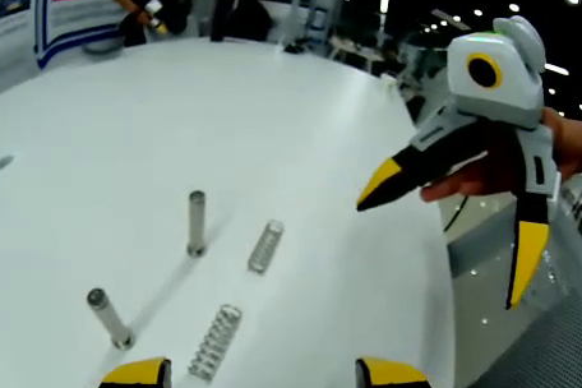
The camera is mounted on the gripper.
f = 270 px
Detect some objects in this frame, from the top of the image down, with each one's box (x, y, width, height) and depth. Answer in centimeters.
- metal cylindrical pin: [188, 190, 19, 68], 20.8 cm
- metal spring: [248, 221, 35, 53], 22.0 cm
- metal cylindrical pin: [87, 288, 47, 62], 14.2 cm
- metal spring: [189, 305, 54, 77], 16.6 cm

